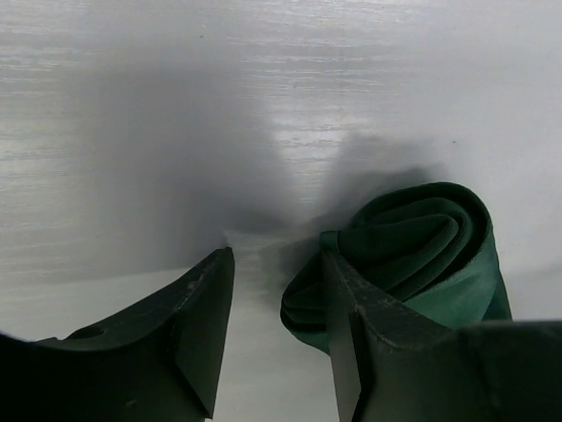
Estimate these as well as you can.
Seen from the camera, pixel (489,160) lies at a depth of 17 cm.
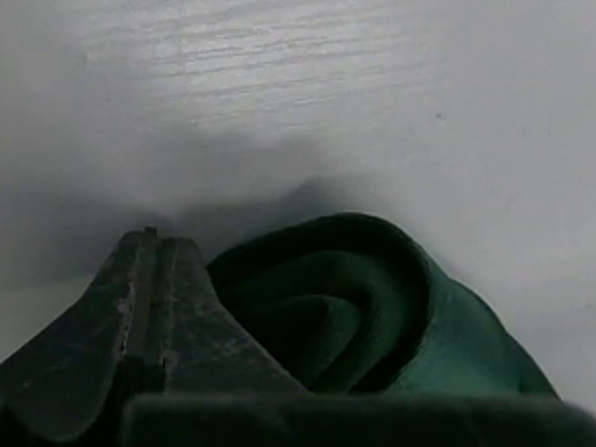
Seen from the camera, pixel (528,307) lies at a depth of 21 cm.
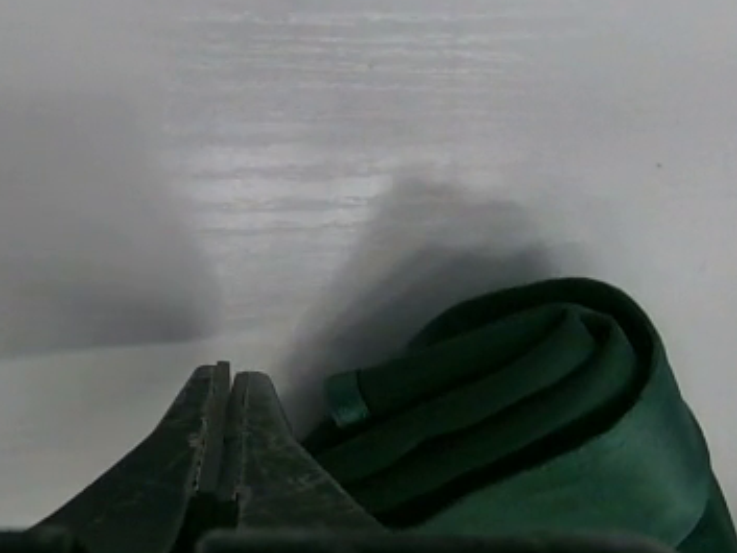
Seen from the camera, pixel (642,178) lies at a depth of 18 cm.
